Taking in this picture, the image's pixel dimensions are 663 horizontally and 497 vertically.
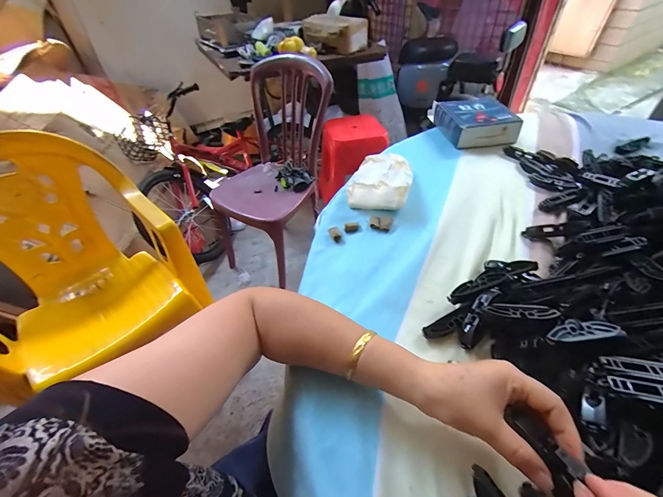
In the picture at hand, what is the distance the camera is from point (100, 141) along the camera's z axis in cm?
158.7

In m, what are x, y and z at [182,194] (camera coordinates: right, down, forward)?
(-0.833, -0.299, 1.661)

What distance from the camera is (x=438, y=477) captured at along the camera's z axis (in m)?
0.259

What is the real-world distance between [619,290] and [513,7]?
266.5 cm

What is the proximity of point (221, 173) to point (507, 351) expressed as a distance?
7.321ft

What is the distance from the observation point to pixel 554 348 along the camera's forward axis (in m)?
0.297

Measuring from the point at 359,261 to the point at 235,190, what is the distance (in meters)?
1.061

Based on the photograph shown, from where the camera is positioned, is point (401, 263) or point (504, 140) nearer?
point (401, 263)

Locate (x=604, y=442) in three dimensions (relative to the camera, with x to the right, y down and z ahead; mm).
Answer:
(221, 157, 242)

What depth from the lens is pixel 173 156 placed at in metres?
1.749

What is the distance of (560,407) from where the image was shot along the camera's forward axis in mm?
222

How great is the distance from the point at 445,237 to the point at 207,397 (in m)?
0.380

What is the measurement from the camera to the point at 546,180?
0.545 metres

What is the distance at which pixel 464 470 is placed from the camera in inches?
10.16

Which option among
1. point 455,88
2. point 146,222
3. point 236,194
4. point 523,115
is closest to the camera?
point 523,115

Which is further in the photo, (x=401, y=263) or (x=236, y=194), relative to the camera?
(x=236, y=194)

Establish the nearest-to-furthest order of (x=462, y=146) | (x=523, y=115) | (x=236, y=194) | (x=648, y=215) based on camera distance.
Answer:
1. (x=648, y=215)
2. (x=462, y=146)
3. (x=523, y=115)
4. (x=236, y=194)

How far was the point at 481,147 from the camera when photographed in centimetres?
65.6

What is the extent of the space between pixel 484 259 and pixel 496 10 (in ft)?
8.506

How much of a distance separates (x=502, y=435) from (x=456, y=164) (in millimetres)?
524

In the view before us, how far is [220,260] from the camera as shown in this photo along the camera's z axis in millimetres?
1673

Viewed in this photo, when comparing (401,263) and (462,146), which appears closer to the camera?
(401,263)

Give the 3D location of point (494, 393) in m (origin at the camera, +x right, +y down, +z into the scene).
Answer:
(0.127, 0.113, 0.232)
